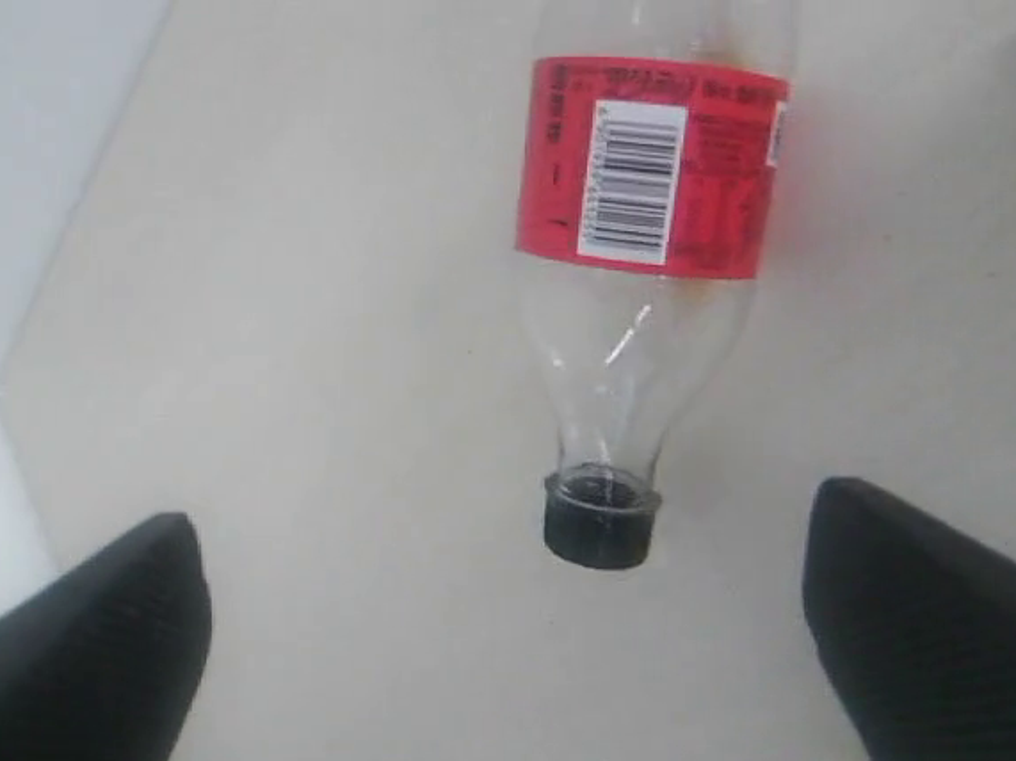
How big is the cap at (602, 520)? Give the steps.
Physical span ≈ 2.9 cm
Endpoints: (545, 520), (653, 520)
Apparent span = 653 − 545 = 108 px
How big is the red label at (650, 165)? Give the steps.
Physical span ≈ 5.9 cm
Endpoints: (527, 151), (773, 180)
Apparent span = √((773 − 527)² + (180 − 151)²) = 248 px
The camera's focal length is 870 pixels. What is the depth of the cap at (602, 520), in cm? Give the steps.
Depth = focal length × physical span ÷ apparent span = 870 × 2.9 ÷ 108 = 23.4 cm
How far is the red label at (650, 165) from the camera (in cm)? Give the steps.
Depth = focal length × physical span ÷ apparent span = 870 × 5.9 ÷ 248 = 20.7 cm
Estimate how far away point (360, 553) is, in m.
0.367
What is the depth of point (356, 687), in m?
0.376
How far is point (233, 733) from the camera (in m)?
0.445
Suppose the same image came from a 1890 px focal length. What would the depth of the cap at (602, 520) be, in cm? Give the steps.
Depth = focal length × physical span ÷ apparent span = 1890 × 2.9 ÷ 108 = 50.8 cm
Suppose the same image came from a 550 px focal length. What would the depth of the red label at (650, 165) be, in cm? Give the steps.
Depth = focal length × physical span ÷ apparent span = 550 × 5.9 ÷ 248 = 13.1 cm
